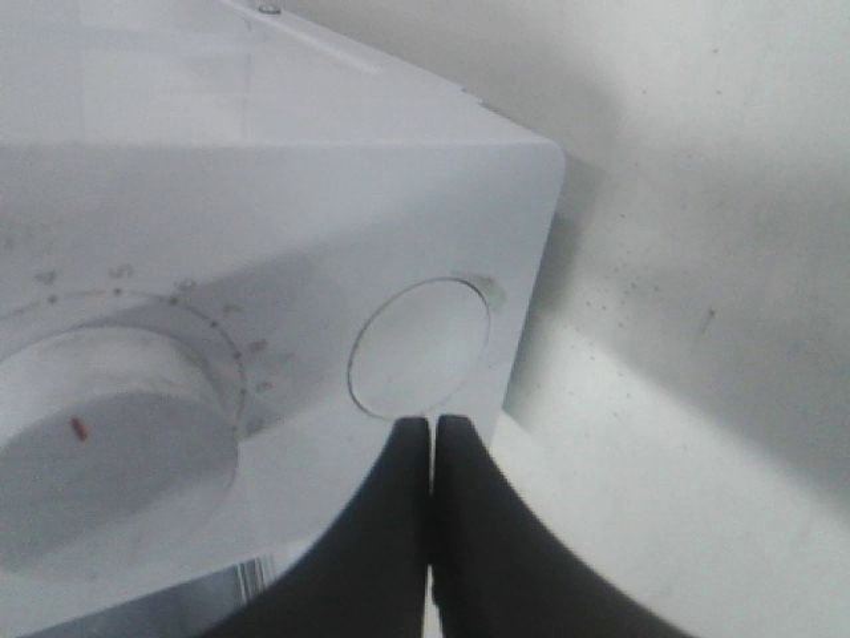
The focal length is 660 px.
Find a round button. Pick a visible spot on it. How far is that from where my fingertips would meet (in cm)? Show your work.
Where the fingertips would meet: at (426, 465), depth ~ 12.0 cm
Round button: at (420, 346), depth ~ 14.4 cm
Ahead = object depth - fingertip depth = 14.4 - 12.0 = 2.4 cm
Right of the fingertips ~ -0.1 cm
Down from the fingertips ~ -2.0 cm
Total distance = sqrt(ahead**2 + right**2 + down**2) = sqrt(2.4**2 + (-0.1)**2 + (-2.0)**2) = 3.1 cm
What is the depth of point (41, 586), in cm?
12.5
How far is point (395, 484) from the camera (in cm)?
9.1
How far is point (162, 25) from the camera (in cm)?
18.8
